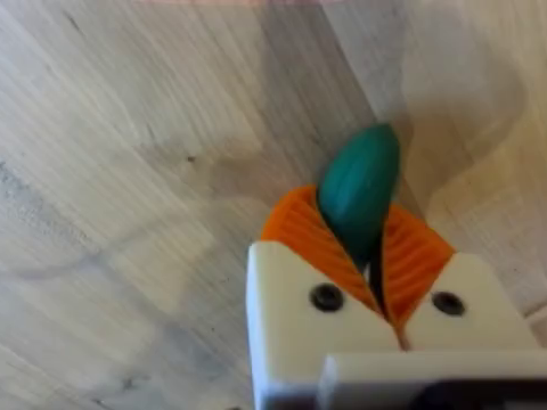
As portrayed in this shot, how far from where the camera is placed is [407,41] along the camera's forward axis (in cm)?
17.4

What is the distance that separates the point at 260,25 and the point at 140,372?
19.3 centimetres

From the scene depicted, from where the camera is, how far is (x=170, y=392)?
0.241 m

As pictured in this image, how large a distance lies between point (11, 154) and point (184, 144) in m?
0.072

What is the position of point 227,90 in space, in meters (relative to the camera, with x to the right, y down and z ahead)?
(-0.019, -0.047, 0.170)

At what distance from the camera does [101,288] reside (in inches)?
7.99

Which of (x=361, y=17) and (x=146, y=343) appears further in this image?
(x=146, y=343)

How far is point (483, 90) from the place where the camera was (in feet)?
0.619

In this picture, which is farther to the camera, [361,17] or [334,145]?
[334,145]

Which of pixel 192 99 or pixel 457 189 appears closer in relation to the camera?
pixel 192 99

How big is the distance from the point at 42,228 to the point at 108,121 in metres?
0.062

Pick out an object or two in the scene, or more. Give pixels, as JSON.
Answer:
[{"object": "vegetable", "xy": [359, 189]}]

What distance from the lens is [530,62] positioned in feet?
0.612

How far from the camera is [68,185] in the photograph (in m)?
0.177

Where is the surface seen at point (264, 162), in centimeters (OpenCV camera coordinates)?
(-0.4, -1.9, 18.6)

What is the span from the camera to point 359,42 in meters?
0.171

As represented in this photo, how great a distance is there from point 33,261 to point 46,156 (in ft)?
0.183

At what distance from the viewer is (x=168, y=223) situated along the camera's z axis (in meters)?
0.192
